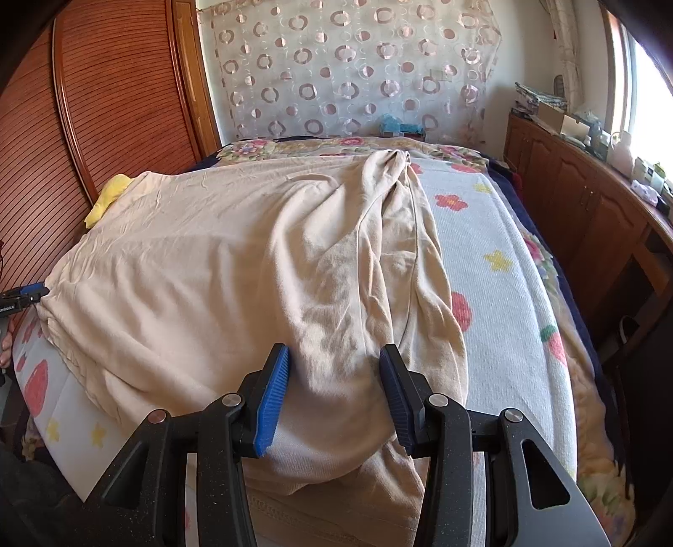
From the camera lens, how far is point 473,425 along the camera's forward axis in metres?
0.064

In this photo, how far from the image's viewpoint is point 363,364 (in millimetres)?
116

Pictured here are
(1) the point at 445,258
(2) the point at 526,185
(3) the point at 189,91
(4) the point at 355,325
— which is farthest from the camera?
(2) the point at 526,185

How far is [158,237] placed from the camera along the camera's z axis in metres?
0.237

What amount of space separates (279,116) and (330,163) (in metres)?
1.970

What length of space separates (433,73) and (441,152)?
92.7 cm

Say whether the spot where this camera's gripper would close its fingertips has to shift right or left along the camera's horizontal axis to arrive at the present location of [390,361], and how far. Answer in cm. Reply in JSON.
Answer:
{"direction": "right", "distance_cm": 2.2}

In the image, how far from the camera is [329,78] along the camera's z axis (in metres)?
1.487

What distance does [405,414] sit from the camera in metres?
0.073

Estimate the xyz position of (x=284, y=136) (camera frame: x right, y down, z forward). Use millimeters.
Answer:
(-417, -1267, 1903)

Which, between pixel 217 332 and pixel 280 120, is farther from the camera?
pixel 280 120

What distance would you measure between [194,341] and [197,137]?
4.829ft

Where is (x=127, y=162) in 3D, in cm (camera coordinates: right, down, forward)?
(-87.7, -52.7, 74.2)

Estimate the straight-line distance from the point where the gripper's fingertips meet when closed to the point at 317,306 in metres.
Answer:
0.030

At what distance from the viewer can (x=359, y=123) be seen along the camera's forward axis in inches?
68.15

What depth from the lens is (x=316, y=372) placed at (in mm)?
113

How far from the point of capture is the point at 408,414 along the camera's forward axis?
0.235 feet

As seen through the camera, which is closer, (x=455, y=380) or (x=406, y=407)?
(x=406, y=407)

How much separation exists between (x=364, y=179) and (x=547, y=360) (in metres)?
0.222

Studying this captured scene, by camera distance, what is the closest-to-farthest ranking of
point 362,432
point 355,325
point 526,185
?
1. point 362,432
2. point 355,325
3. point 526,185

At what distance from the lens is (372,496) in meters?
0.080

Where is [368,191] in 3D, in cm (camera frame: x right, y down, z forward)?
(3.2, -8.8, 22.7)

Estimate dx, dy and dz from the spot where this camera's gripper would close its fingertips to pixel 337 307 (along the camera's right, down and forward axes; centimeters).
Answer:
(0.1, -2.5, 0.9)

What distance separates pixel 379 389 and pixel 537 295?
0.148 metres

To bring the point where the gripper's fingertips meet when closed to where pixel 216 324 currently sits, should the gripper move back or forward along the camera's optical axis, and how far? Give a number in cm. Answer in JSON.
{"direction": "forward", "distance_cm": 2.1}

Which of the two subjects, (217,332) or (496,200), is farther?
(496,200)

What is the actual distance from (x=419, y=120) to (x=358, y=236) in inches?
77.54
